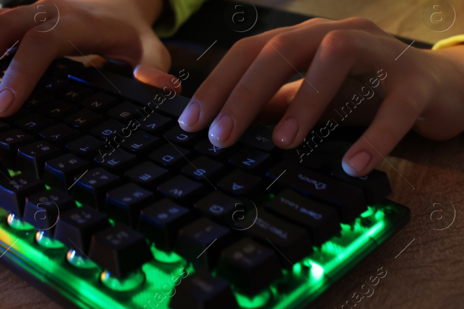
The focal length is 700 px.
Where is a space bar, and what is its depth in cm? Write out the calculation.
Location: (132, 90)
Endpoints: (70, 73), (184, 108)
Span in the image = sqrt((184 - 70)**2 + (108 - 73)**2) = 119 px
Actual span ~ 7.0 cm
Distance = focal length * actual span / span in the image = 700 * 7.0 / 119 = 41.2 cm
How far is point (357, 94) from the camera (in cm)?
41.0
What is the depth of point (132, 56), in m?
0.50
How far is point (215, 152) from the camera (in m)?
0.35
